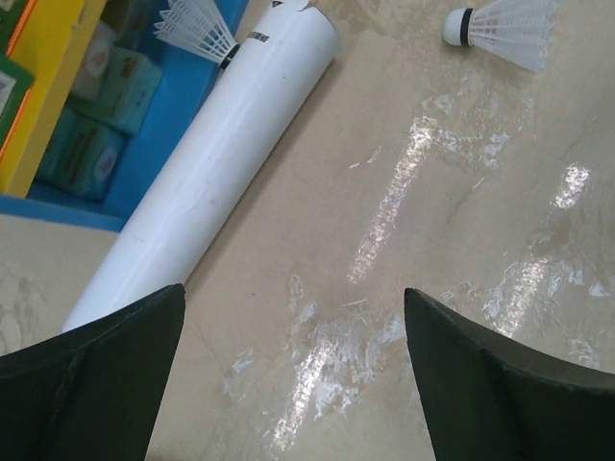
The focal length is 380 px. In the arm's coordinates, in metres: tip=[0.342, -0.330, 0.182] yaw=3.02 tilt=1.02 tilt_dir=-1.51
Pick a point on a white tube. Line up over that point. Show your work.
White tube: at (276, 67)
Going straight down, the gripper lands at: (357, 293)
Offset right in the image ~ -0.047 m
Offset up in the image ~ 0.164 m
Image right, in the arm's axes = (cos(yaw), sin(yaw)) = (cos(3.02), sin(3.02)) = (-0.993, 0.121)
Image up, in the arm's axes = (-sin(yaw), cos(yaw)) = (-0.121, -0.993)
Move = offset right * image right + offset up * image up = -0.047 * (-0.993, 0.121) + 0.164 * (-0.121, -0.993) = (0.027, -0.169) m
New position = tip + move = (0.342, -0.330) + (0.027, -0.169) = (0.369, -0.499) m
Length of the move = sqrt(0.027**2 + (-0.169)**2) = 0.171 m
Lined up before moving (within 0.02 m)? 0.171 >= 0.02, so no
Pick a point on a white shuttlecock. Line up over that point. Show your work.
White shuttlecock: at (511, 29)
Going straight down, the gripper lands at: (357, 293)
Offset right in the image ~ 0.118 m
Offset up in the image ~ 0.185 m
Image right, in the arm's axes = (cos(yaw), sin(yaw)) = (cos(3.02), sin(3.02)) = (-0.993, 0.121)
Image up, in the arm's axes = (-sin(yaw), cos(yaw)) = (-0.121, -0.993)
Move = offset right * image right + offset up * image up = 0.118 * (-0.993, 0.121) + 0.185 * (-0.121, -0.993) = (-0.140, -0.169) m
New position = tip + move = (0.342, -0.330) + (-0.140, -0.169) = (0.202, -0.499) m
Length of the move = sqrt((-0.140)**2 + (-0.169)**2) = 0.219 m
Lined up before moving (within 0.02 m)? 0.219 >= 0.02, so no
